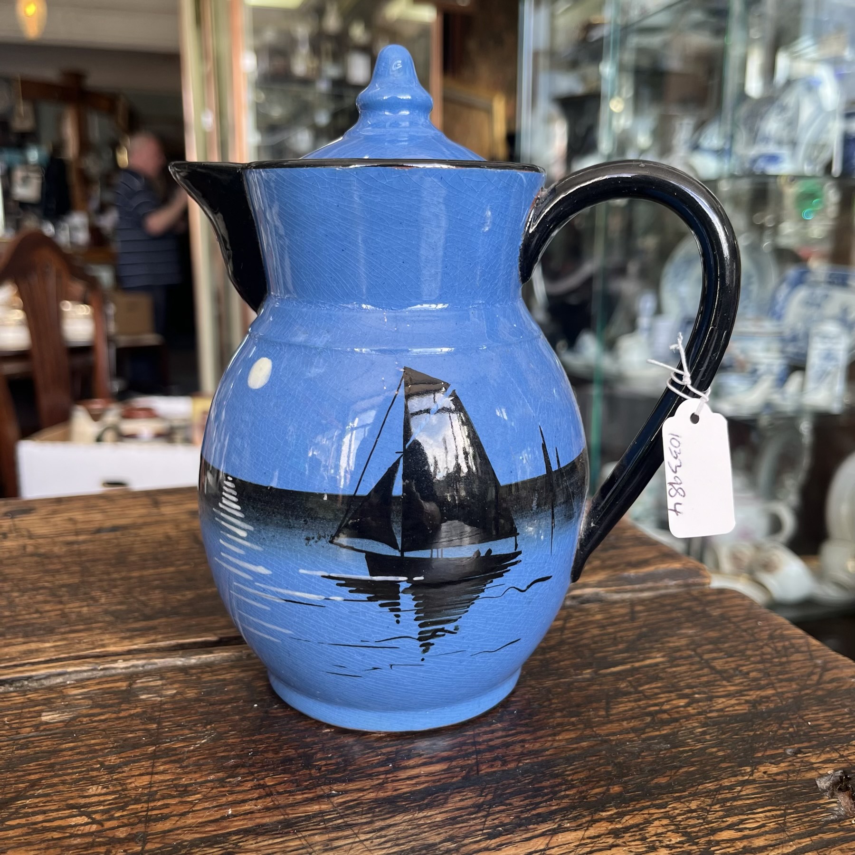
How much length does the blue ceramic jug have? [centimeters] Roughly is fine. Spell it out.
Seventeen centimetres.
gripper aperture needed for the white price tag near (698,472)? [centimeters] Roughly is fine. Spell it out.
Two centimetres.
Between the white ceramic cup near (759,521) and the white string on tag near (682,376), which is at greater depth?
The white ceramic cup.
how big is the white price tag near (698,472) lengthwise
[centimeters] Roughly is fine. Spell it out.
Four centimetres.
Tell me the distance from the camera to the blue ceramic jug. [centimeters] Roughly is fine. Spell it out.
Thirty centimetres.
